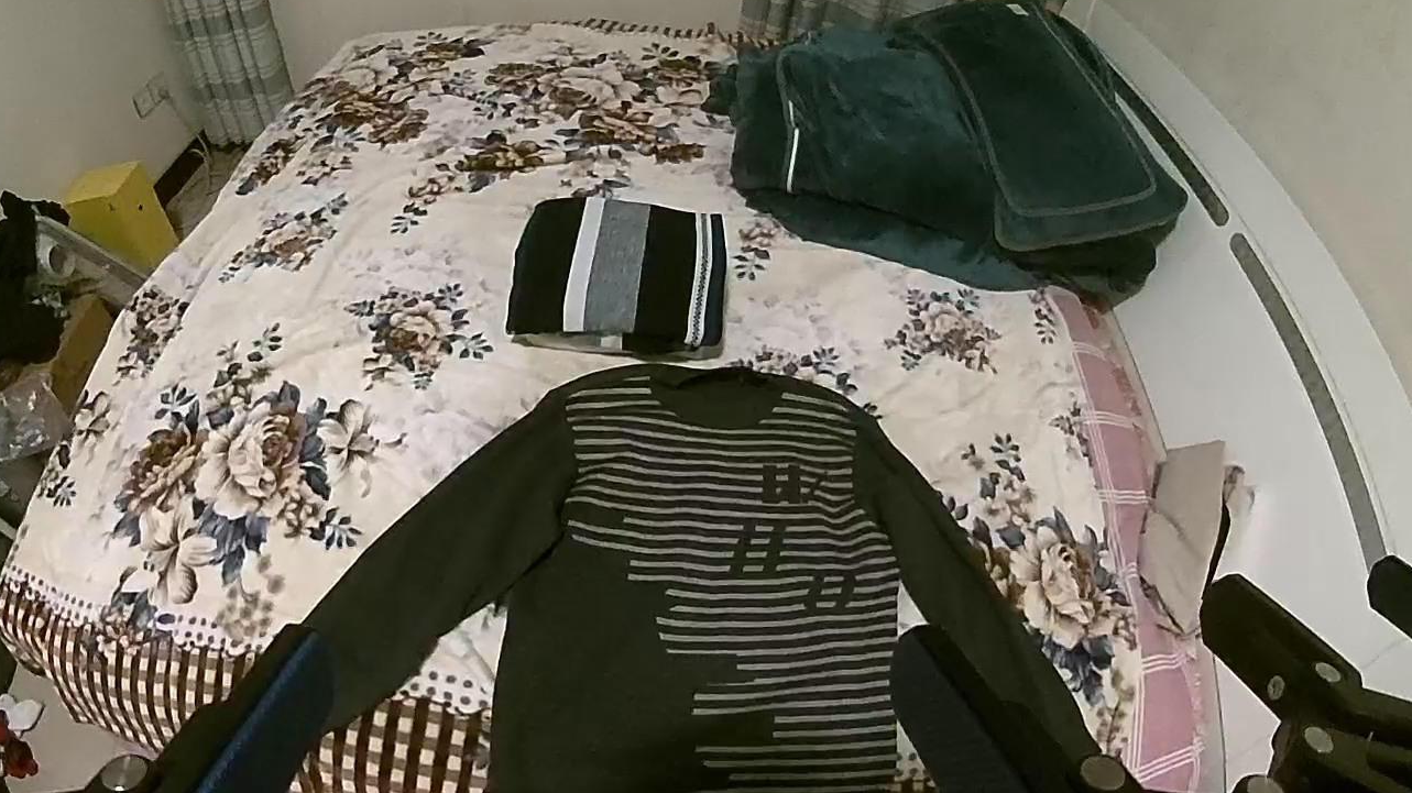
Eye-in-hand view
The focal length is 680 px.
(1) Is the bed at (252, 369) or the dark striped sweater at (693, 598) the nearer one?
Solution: the dark striped sweater
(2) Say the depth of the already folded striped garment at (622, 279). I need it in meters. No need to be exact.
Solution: 0.82 m
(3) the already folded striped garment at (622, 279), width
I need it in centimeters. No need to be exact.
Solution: 27 cm
